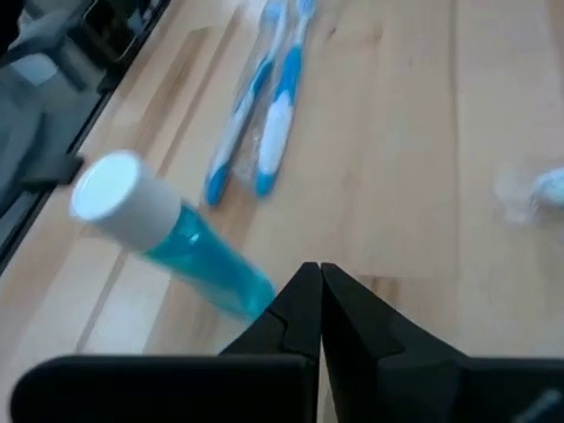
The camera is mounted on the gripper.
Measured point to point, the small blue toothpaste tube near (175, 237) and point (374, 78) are 6 in apart.
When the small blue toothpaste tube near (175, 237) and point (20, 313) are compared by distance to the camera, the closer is the small blue toothpaste tube near (175, 237).
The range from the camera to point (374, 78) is 9 in.
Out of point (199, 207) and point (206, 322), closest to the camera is point (206, 322).
